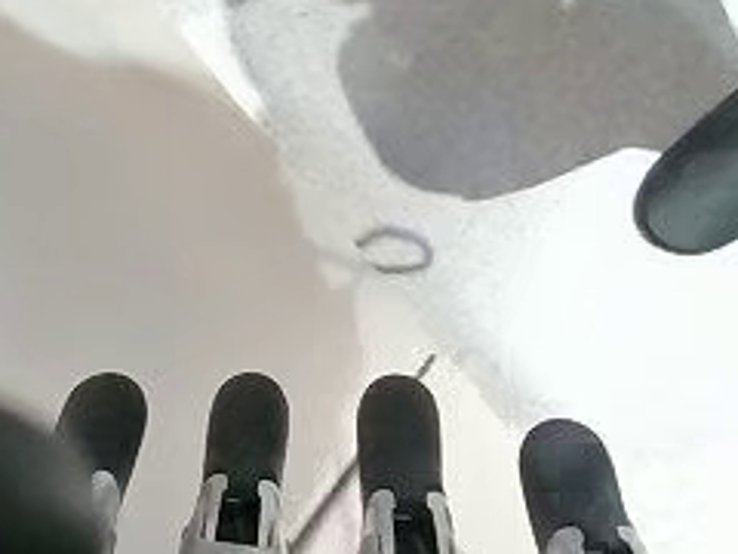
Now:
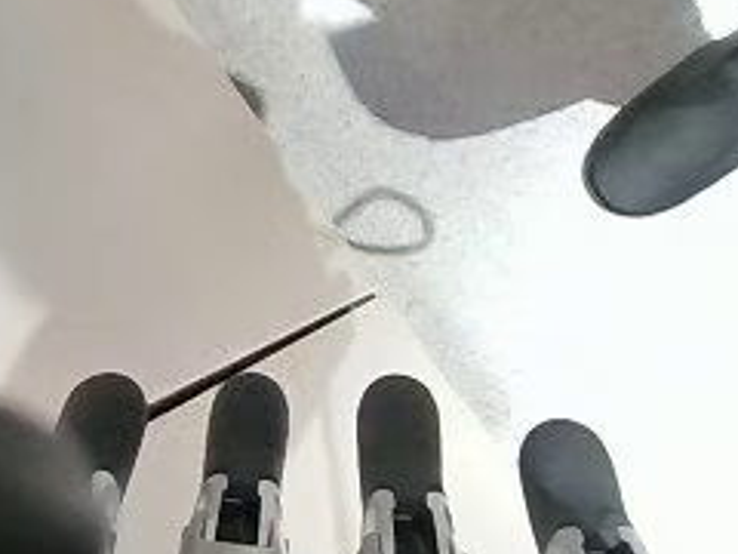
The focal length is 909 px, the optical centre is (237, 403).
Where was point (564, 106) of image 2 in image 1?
[607, 152]
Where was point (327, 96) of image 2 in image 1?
[366, 150]
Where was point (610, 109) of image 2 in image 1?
[656, 153]
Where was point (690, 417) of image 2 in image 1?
out of view
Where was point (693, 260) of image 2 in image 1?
out of view
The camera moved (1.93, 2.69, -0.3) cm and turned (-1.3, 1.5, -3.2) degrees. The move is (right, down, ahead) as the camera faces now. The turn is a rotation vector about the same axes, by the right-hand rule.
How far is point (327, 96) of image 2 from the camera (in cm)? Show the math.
Match in image 1: (366, 150)
Lens distortion: small
Without the rotation = (366, 150) rotated by (1.3, -1.5, 3.2) degrees = (357, 136)
Shift in y = 136 − 96 = 40 px
Pixels from centre = 136 − 403 = -267 px
Depth = (focal length × move down − pixels from centre × move ahead) / shift = (909 × 2.69 − (-267) × (-0.3)) / 40 = (2445.21 − 80.1) / 40 = 2365.11 / 40 = 59.1 cm
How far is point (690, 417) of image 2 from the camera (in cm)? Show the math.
Match in image 1: out of view, so can't triangulate
Depth by eye ≈ 57.4 cm
